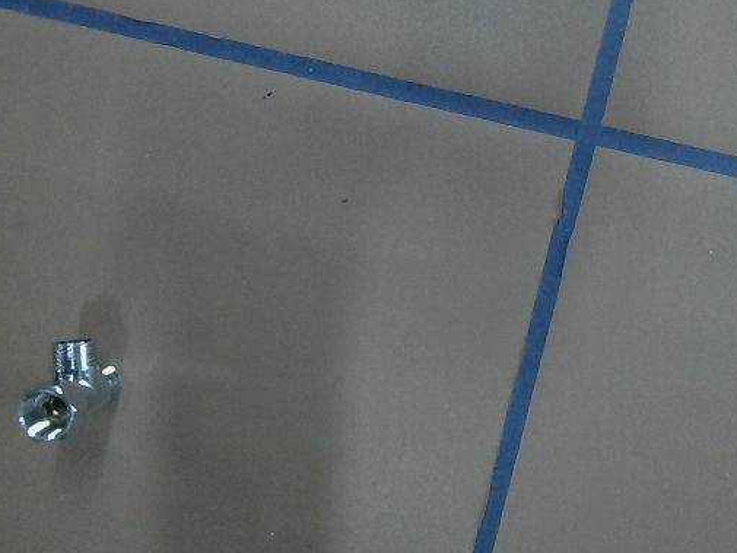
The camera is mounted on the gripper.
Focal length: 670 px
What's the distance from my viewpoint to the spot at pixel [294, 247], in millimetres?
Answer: Roughly 342 mm from the viewpoint.
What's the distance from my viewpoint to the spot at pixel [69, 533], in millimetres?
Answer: Roughly 359 mm from the viewpoint.
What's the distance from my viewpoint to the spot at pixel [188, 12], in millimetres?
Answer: Roughly 334 mm from the viewpoint.
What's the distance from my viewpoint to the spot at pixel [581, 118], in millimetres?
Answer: Roughly 329 mm from the viewpoint.
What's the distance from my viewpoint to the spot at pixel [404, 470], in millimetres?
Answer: Roughly 348 mm from the viewpoint.
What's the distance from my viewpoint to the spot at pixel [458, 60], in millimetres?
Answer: Roughly 330 mm from the viewpoint.
